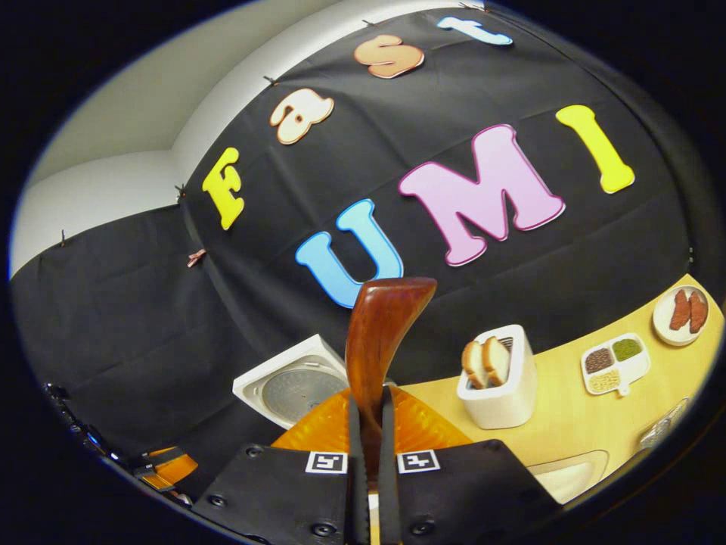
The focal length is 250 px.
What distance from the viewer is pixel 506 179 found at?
1.598 ft

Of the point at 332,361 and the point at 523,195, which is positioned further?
the point at 523,195

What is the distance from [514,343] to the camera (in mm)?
408

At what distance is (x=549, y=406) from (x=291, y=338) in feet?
2.760

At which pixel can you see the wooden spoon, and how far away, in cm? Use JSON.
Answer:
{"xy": [379, 333], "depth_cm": 9.6}

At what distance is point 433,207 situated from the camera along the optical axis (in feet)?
1.962

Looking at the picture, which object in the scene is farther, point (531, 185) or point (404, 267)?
point (404, 267)

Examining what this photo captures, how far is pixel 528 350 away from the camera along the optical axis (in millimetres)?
409

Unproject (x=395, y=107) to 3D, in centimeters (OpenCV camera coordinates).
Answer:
(8.7, -53.1, 53.0)

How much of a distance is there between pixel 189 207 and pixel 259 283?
59.6 centimetres

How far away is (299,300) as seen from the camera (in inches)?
32.20

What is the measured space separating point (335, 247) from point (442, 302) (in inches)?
14.90

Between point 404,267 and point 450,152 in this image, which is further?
point 404,267

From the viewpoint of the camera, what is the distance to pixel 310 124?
0.641 meters

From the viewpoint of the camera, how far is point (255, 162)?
2.460 feet

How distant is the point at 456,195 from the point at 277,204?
572mm

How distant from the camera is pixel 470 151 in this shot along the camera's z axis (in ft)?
1.643

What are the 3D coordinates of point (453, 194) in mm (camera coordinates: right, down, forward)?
(232, -231, 563)
